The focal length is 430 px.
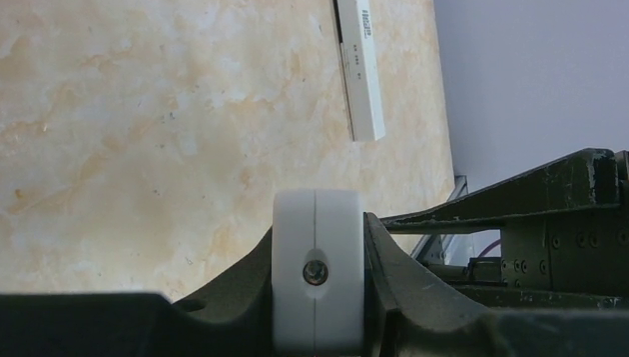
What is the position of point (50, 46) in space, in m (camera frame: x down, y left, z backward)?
(-0.060, 0.120, -0.197)

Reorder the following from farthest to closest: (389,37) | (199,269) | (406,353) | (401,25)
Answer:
(401,25)
(389,37)
(199,269)
(406,353)

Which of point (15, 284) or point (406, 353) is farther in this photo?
point (15, 284)

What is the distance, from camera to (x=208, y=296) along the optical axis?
8.3 centimetres

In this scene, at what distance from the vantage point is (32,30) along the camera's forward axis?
19.1 cm

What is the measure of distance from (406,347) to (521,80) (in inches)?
29.61

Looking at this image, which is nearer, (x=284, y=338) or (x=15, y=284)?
(x=284, y=338)

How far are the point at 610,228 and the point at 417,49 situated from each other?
51.1 centimetres

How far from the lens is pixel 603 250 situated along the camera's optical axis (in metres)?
0.15

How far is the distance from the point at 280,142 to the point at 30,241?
7.37 inches

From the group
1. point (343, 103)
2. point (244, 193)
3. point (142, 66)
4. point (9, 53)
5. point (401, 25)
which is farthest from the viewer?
point (401, 25)

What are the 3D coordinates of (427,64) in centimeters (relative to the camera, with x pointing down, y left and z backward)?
(-17.5, -17.4, -65.2)

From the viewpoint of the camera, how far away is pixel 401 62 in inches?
22.24

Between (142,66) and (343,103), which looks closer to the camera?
(142,66)

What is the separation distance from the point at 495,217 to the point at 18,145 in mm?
207

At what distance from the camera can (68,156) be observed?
0.673 feet

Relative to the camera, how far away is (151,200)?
243 mm

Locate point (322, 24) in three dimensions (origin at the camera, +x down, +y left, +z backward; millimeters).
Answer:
(-143, -8, -397)

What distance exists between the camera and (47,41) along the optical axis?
196mm

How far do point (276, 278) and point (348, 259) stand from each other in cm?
1.6

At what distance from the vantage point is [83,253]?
0.692ft

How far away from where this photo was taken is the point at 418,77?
0.62 meters

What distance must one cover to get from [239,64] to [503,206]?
7.99 inches
